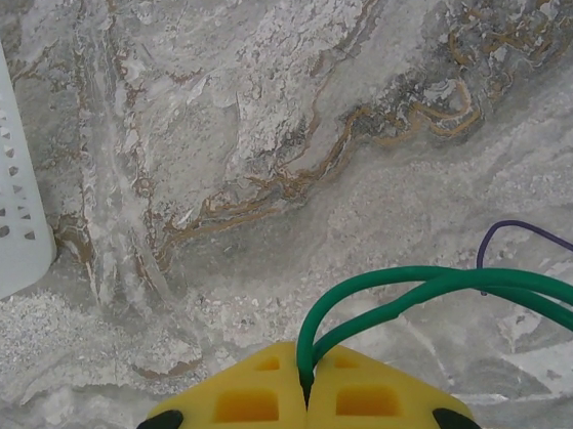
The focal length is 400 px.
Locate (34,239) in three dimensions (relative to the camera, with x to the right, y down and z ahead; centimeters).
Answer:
(-12.0, 1.2, 19.4)

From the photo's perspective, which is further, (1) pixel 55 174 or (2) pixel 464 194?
(1) pixel 55 174

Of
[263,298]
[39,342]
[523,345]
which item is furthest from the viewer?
[39,342]

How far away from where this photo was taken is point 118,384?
0.20 meters

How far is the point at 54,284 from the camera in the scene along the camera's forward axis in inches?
8.40

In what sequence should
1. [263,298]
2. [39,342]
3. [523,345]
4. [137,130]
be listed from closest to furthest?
[523,345], [263,298], [137,130], [39,342]

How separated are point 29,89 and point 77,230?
0.284 ft

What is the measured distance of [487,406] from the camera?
0.14m

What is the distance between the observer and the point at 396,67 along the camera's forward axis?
0.15 metres

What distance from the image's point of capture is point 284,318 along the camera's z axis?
0.17m

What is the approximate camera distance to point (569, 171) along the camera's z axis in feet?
0.42

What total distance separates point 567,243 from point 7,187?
23.1 cm

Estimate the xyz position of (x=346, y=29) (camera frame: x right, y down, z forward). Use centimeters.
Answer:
(2.4, -7.4, 15.9)

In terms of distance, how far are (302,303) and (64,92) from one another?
6.66 inches

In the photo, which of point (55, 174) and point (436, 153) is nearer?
point (436, 153)

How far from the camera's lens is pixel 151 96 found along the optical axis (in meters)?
0.19

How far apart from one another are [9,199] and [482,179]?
202 mm

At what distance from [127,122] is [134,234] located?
0.182 ft

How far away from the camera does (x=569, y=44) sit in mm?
130

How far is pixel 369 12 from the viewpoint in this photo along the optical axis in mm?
155

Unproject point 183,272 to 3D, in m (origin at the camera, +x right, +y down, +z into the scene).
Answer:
(-0.046, 0.027, 0.184)

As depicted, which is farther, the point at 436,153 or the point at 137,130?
the point at 137,130

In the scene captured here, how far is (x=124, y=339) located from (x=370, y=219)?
5.20 inches
